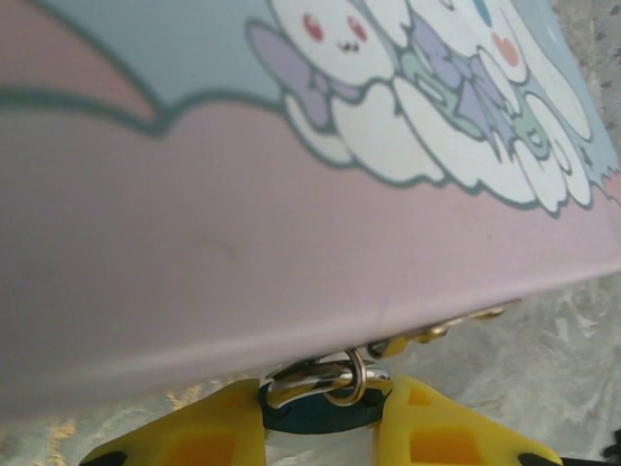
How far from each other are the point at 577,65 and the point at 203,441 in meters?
0.531

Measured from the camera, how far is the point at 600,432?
0.417m

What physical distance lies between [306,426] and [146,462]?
0.087ft

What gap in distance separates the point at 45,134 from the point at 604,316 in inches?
21.55

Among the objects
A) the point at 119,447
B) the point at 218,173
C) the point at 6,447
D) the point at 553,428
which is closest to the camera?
the point at 218,173

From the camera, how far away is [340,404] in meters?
0.074

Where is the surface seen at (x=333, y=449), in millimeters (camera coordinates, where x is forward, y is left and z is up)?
(171, -9, -86)

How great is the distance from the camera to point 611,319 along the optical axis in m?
0.475

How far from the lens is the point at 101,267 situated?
0.111 feet

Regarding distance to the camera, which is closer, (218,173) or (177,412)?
(218,173)

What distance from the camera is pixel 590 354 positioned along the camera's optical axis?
41.3 centimetres

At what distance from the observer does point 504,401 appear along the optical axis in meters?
0.278

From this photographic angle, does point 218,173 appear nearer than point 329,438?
Yes

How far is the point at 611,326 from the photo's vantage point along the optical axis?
18.60 inches

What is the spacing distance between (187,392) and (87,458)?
72 millimetres

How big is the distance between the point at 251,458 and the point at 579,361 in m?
0.421

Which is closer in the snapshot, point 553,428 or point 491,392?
point 491,392

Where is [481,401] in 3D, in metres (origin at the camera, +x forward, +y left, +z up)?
(0.258, -0.102, -0.101)

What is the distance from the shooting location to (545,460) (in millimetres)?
59

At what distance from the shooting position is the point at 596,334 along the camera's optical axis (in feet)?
1.422

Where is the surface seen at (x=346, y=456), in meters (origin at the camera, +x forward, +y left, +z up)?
(0.176, -0.015, -0.091)

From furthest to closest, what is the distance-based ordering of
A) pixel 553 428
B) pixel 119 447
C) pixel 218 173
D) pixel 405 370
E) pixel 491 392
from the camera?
pixel 553 428
pixel 491 392
pixel 405 370
pixel 119 447
pixel 218 173
